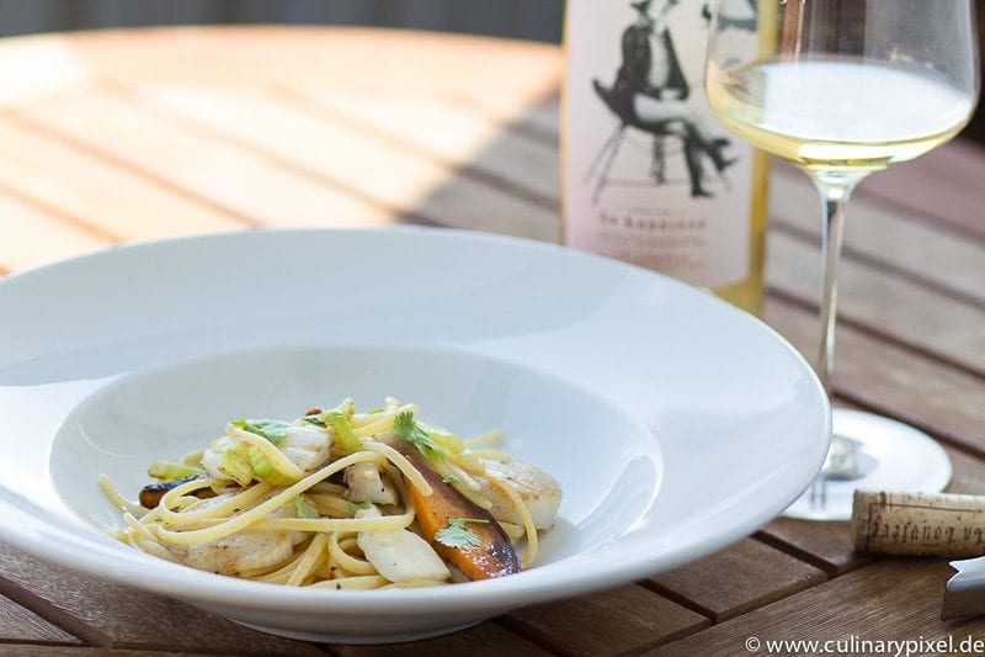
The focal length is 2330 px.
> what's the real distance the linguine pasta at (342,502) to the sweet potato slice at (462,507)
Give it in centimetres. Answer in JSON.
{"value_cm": 4.4}
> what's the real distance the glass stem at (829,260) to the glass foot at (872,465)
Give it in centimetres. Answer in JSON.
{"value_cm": 8.6}
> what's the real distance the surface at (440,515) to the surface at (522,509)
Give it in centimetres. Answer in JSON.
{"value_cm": 3.3}
